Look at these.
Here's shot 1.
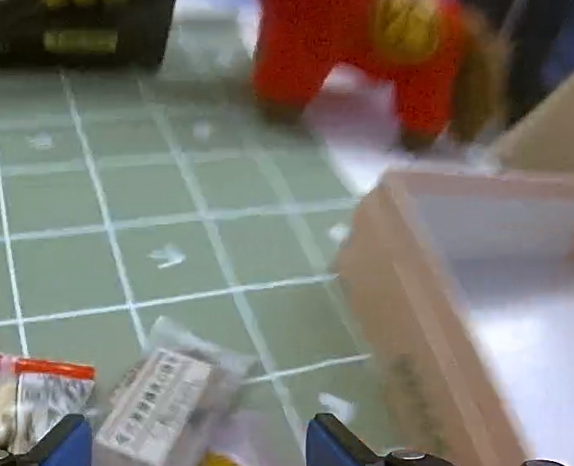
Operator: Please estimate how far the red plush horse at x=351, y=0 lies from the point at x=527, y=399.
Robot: 0.251 m
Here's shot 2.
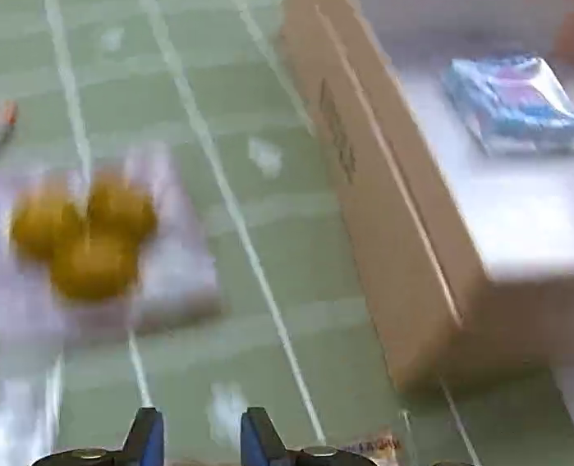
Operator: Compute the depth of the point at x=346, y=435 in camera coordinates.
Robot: 0.187 m
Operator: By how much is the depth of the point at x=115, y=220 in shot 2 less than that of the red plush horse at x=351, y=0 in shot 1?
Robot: 0.159 m
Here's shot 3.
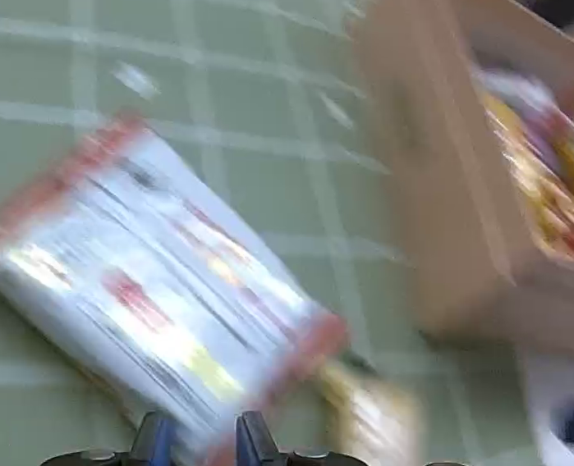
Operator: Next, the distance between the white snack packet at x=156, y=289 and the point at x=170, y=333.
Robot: 0.014 m
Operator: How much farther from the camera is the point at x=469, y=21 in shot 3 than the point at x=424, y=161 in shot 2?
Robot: 0.171 m
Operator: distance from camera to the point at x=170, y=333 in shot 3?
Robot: 0.179 m
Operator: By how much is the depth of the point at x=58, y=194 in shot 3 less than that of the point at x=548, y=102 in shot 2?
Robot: 0.113 m
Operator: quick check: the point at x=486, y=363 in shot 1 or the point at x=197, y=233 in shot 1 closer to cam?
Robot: The point at x=486, y=363 in shot 1
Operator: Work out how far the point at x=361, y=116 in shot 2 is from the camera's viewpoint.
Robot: 0.218 m
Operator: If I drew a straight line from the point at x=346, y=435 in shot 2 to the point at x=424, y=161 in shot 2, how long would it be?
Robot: 0.088 m
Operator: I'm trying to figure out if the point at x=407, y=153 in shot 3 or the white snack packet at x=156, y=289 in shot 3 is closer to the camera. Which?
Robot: The white snack packet at x=156, y=289 in shot 3
